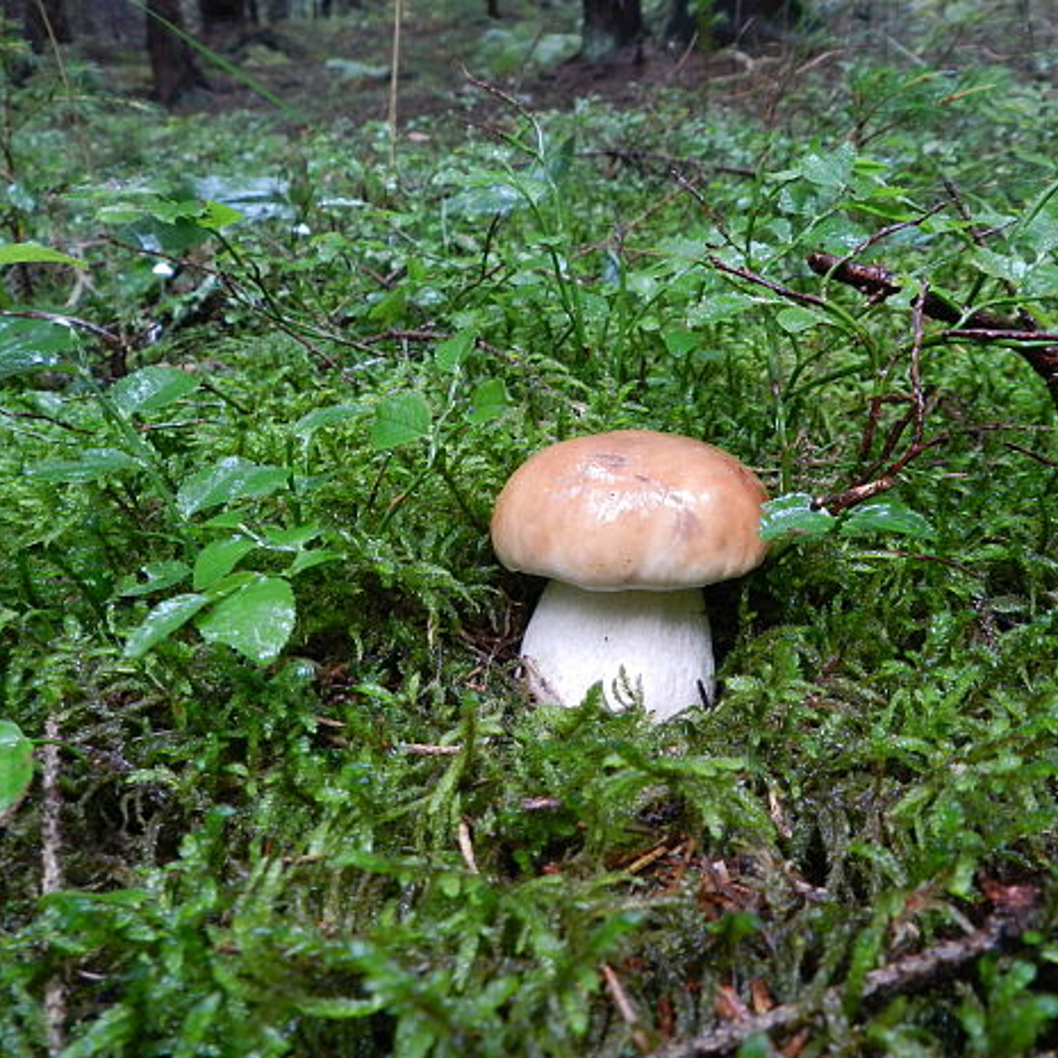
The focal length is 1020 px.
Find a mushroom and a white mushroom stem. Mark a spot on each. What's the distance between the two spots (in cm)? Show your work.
Mushroom: at (626, 563), depth ≈ 29.8 cm
White mushroom stem: at (620, 647), depth ≈ 32.9 cm
Gap in the image plane ≈ 2.8 cm
Depth gap = 32.9 - 29.8 = 3.1 cm
Straight-line distance = √(gap in the image plane² + depth gap²) = √(2.8² + 3.1²) = 4.2 cm
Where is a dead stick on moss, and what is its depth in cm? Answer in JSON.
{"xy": [990, 321], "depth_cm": 34.7}
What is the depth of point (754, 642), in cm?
33.2
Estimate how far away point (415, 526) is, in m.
0.36
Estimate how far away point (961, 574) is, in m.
0.33
